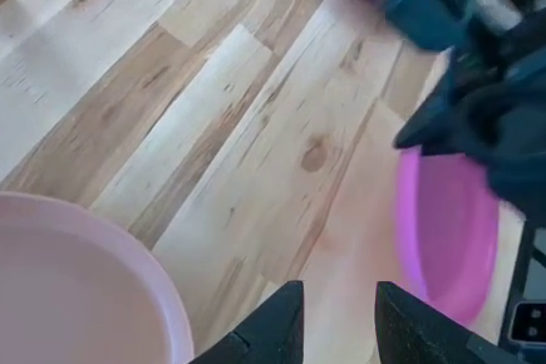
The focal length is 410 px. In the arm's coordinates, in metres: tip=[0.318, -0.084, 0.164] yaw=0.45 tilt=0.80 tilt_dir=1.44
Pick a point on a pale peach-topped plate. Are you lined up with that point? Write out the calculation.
Pale peach-topped plate: pixel (42, 299)
Where the gripper would land if lowered straight down: (190, 330)
Error right in the image ≈ -0.083 m
Error up in the image ≈ 0.015 m
Image right, in the arm's axes = (cos(yaw), sin(yaw)) = (cos(0.45), sin(0.45)) = (0.900, 0.435)
Image up, in the arm's axes = (-sin(yaw), cos(yaw)) = (-0.435, 0.900)
Move = error right * image right + error up * image up = -0.083 * (0.900, 0.435) + 0.015 * (-0.435, 0.900) = (-0.081, -0.023) m
New position = tip + move = (0.318, -0.084) + (-0.081, -0.023) = (0.237, -0.107) m
Distance to move = sqrt((-0.081)^2 + (-0.023)^2) = 0.084 m
Lined up (within 0.02 m)? 0.084 >= 0.02, so no
